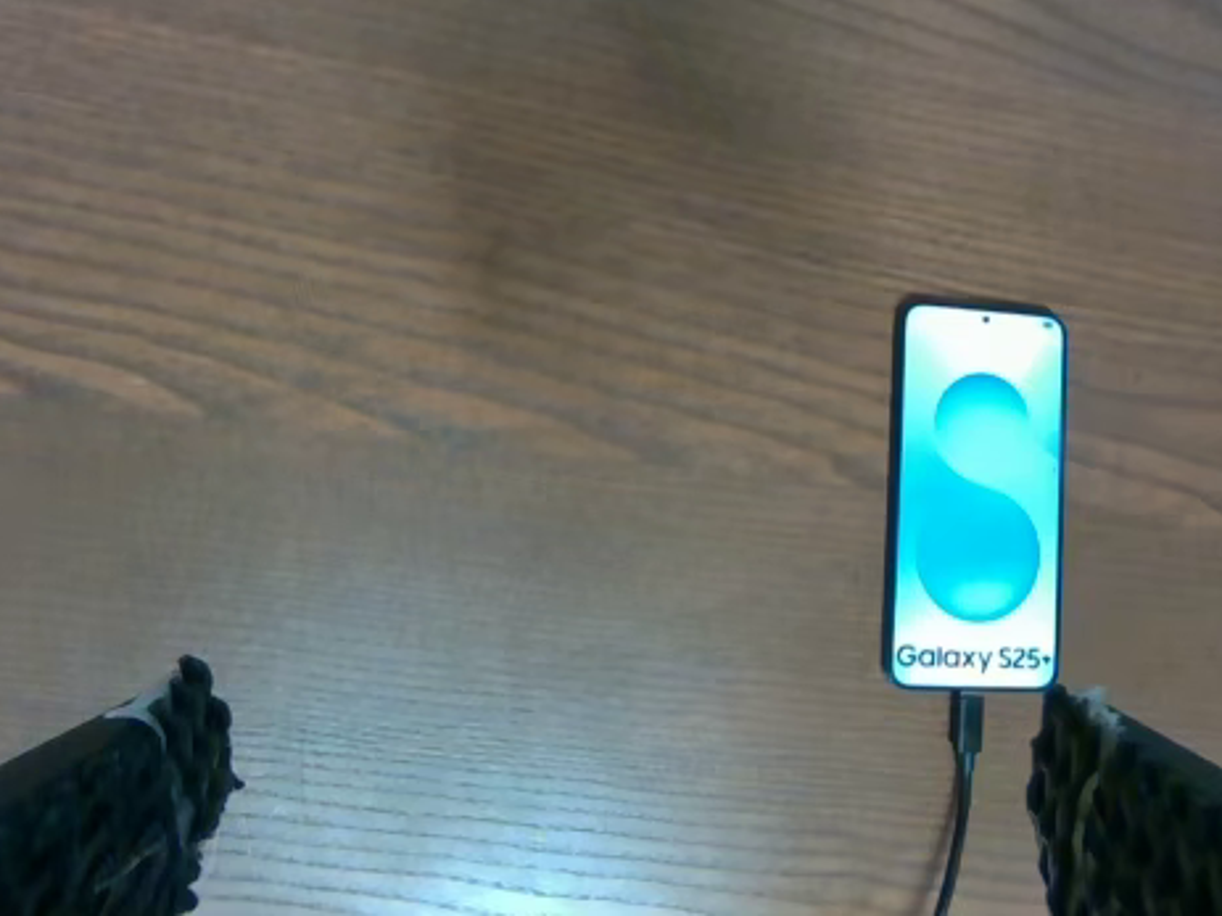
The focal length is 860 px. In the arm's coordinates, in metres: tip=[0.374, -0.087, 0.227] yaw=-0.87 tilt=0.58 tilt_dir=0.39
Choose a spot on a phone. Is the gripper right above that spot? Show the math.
Phone: at (975, 600)
Where the gripper would land: (513, 587)
Gap right in the image ≈ 0.187 m
Gap up in the image ≈ -0.006 m
Image right, in the arm's axes = (cos(yaw), sin(yaw)) = (cos(-0.87), sin(-0.87)) = (0.645, -0.764)
Image up, in the arm's axes = (-sin(yaw), cos(yaw)) = (0.764, 0.645)
Move = gap right · image right + gap up · image up = 0.187 · (0.645, -0.764) + (-0.006) · (0.764, 0.645) = (0.116, -0.147) m
Target = tip + move = (0.374, -0.087) + (0.116, -0.147) = (0.490, -0.234) m
Distance to move = √(0.116² + (-0.147)²) = 0.187 m
Lined up (within 0.02 m)? 0.187 ≥ 0.02, so no
